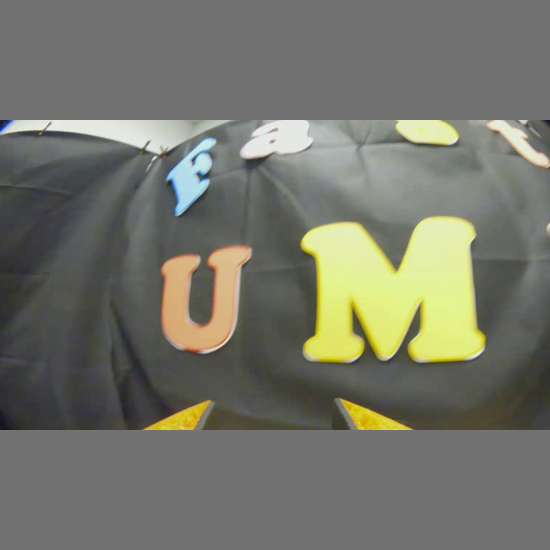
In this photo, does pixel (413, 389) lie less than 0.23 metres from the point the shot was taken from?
Nope
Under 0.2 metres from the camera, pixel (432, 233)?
Nope
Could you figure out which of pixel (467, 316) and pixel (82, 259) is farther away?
Pixel (82, 259)
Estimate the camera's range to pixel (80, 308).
0.653 metres
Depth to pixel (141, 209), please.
0.788 metres
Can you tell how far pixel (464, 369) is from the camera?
0.311 metres
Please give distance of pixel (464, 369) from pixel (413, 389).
0.120 metres
